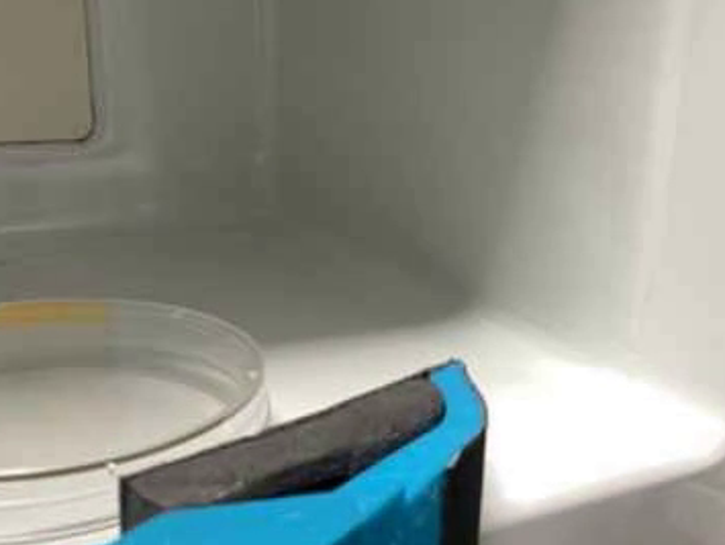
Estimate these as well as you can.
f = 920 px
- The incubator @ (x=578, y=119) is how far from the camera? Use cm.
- 23.7 cm
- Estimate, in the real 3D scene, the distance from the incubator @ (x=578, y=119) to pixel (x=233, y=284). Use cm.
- 13.3 cm
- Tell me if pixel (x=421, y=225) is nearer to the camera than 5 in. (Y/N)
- N
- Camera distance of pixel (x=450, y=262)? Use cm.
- 30.0 cm
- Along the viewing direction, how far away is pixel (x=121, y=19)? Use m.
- 0.374 m
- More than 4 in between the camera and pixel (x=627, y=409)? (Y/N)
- Y
